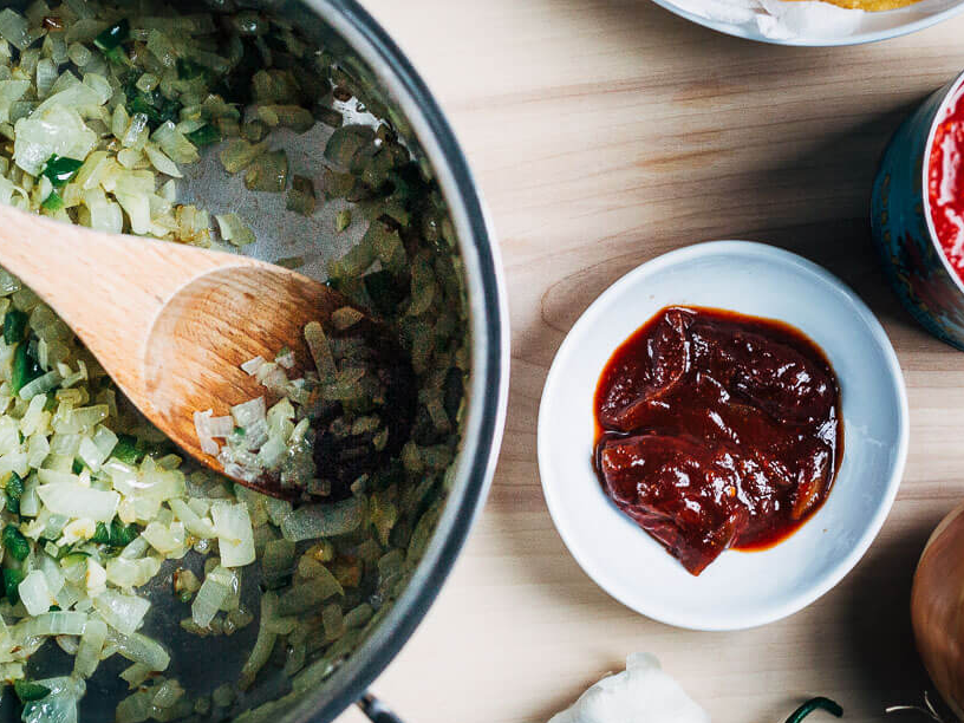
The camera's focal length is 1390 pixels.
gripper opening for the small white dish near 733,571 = 11.5 cm.
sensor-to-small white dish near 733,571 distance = 43.4 cm.
